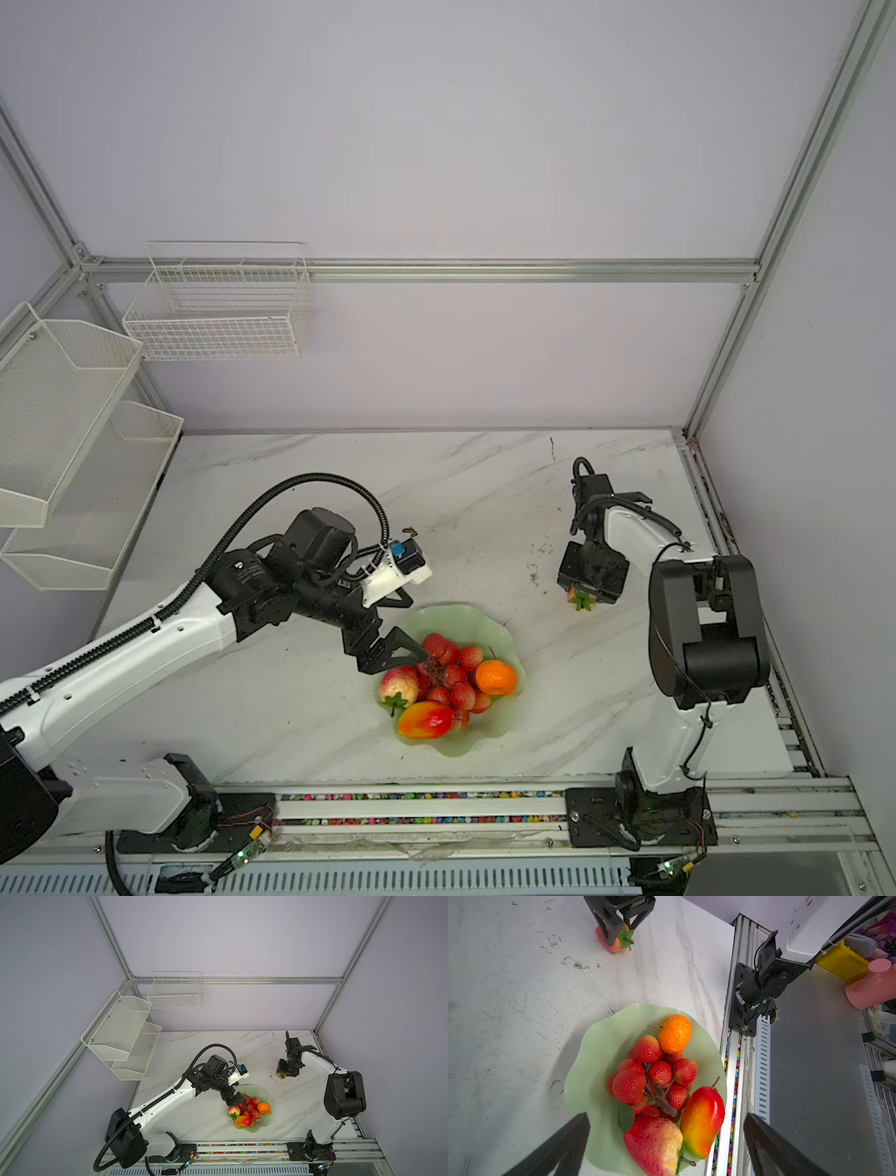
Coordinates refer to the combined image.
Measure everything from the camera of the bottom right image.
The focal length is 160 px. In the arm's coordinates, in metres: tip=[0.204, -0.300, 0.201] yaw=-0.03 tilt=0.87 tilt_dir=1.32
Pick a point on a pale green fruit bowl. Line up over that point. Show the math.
Pale green fruit bowl: at (598, 1065)
Where the gripper would land: (641, 1112)
Offset right in the picture ~ -0.065 m
Offset up in the picture ~ 0.058 m
Picture right, in the arm's axes = (cos(yaw), sin(yaw)) = (cos(-0.03), sin(-0.03)) = (1.000, -0.030)
Picture up, in the arm's axes = (-sin(yaw), cos(yaw)) = (0.030, 1.000)
Move = offset right * picture right + offset up * picture up = -0.065 * (1.000, -0.030) + 0.058 * (0.030, 1.000) = (-0.063, 0.060) m
Goal = tip + move = (0.204, -0.300) + (-0.063, 0.060) = (0.141, -0.240) m
Length of the move = sqrt((-0.063)**2 + 0.060**2) = 0.087 m
Lined up before moving (within 0.02 m)? 0.087 >= 0.02, so no
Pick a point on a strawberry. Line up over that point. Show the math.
Strawberry: at (612, 942)
Where the gripper would land: (641, 1112)
Offset right in the picture ~ -0.069 m
Offset up in the picture ~ 0.267 m
Picture right, in the arm's axes = (cos(yaw), sin(yaw)) = (cos(-0.03), sin(-0.03)) = (1.000, -0.030)
Picture up, in the arm's axes = (-sin(yaw), cos(yaw)) = (0.030, 1.000)
Move = offset right * picture right + offset up * picture up = -0.069 * (1.000, -0.030) + 0.267 * (0.030, 1.000) = (-0.061, 0.269) m
Goal = tip + move = (0.204, -0.300) + (-0.061, 0.269) = (0.143, -0.031) m
Length of the move = sqrt((-0.061)**2 + 0.269**2) = 0.276 m
Lined up before moving (within 0.02 m)? 0.276 >= 0.02, so no
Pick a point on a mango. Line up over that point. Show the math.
Mango: at (702, 1122)
Where the gripper would land: (641, 1112)
Offset right in the picture ~ 0.072 m
Offset up in the picture ~ -0.010 m
Picture right, in the arm's axes = (cos(yaw), sin(yaw)) = (cos(-0.03), sin(-0.03)) = (1.000, -0.030)
Picture up, in the arm's axes = (-sin(yaw), cos(yaw)) = (0.030, 1.000)
Move = offset right * picture right + offset up * picture up = 0.072 * (1.000, -0.030) + (-0.010) * (0.030, 1.000) = (0.072, -0.012) m
Goal = tip + move = (0.204, -0.300) + (0.072, -0.012) = (0.276, -0.312) m
Length of the move = sqrt(0.072**2 + (-0.012)**2) = 0.073 m
Lined up before moving (within 0.02 m)? 0.073 >= 0.02, so no
